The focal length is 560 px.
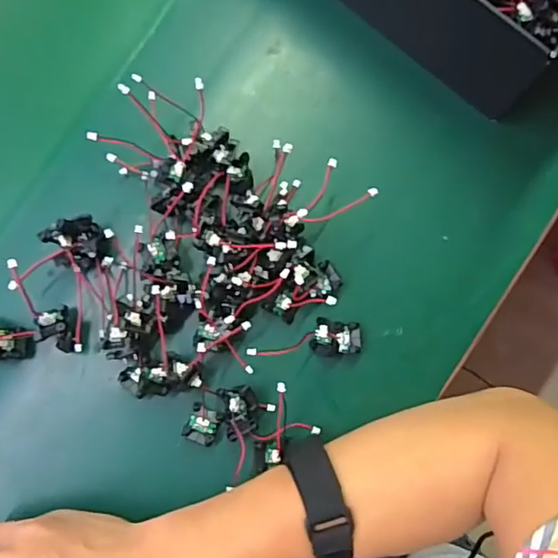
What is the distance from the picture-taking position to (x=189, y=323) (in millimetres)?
378

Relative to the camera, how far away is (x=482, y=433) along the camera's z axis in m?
0.300

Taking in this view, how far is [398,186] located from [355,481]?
20.4 cm

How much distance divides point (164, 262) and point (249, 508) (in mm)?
157

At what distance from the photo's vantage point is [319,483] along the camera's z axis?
0.307 m

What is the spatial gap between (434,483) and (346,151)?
22.9 centimetres

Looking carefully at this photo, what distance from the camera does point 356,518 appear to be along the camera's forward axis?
298 mm

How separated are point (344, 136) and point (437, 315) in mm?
140

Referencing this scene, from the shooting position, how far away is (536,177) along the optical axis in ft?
1.276

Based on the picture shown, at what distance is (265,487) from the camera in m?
0.313

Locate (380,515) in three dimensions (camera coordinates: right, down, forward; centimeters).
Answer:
(5.7, 13.1, 29.7)

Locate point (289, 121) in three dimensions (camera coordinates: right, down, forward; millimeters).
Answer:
(10, -105, 398)

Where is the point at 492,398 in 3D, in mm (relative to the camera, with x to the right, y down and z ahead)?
(127, 71, 319)

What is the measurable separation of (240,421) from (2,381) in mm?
158

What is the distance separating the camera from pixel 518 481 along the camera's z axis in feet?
0.905

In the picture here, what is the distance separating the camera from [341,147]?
401mm

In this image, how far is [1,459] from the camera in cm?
37.4
